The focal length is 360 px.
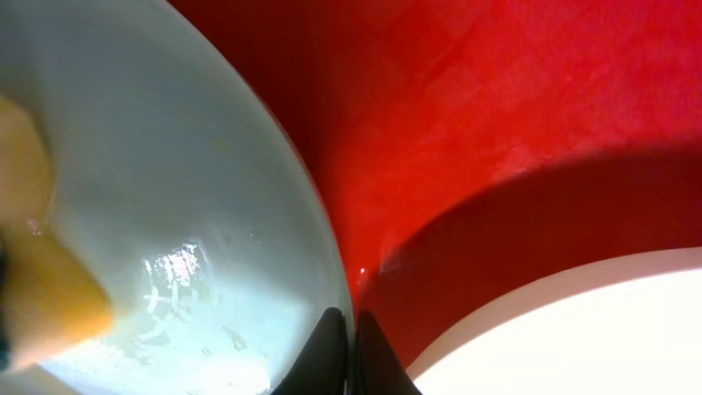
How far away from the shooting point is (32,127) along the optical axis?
9.9 cm

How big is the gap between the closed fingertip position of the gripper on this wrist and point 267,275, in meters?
0.03

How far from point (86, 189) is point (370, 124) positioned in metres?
0.09

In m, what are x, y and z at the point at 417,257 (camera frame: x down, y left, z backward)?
(0.018, -0.021, -0.107)

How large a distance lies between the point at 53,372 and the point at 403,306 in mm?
137

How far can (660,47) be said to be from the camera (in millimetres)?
79

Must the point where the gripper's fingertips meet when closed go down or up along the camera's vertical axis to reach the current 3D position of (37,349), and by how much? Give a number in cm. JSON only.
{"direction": "down", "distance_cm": 2.2}

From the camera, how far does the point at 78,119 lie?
9.6cm

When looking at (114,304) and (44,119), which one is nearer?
(44,119)

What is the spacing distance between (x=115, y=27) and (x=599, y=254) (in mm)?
141

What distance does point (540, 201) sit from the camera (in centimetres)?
9.6

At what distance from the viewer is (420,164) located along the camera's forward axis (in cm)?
9.7

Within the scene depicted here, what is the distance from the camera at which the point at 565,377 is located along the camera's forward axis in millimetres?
110

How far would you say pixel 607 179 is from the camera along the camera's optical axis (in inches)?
3.60

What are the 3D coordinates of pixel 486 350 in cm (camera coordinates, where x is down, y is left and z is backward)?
(4.8, -4.3, -11.1)

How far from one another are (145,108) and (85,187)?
0.03 m

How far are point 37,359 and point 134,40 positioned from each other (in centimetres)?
12.9

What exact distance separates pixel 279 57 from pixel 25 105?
0.235 ft

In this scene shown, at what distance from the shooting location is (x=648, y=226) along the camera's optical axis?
0.09 meters

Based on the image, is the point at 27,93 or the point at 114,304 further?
the point at 114,304

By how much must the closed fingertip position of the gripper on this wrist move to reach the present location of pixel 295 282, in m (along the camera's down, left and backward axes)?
(-0.008, 0.016, -0.016)

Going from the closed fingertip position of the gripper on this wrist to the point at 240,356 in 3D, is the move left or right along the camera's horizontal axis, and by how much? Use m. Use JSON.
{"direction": "left", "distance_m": 0.035}

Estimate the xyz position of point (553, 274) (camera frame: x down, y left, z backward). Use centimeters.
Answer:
(2.3, -6.0, -10.4)

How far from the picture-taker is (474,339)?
0.361 ft
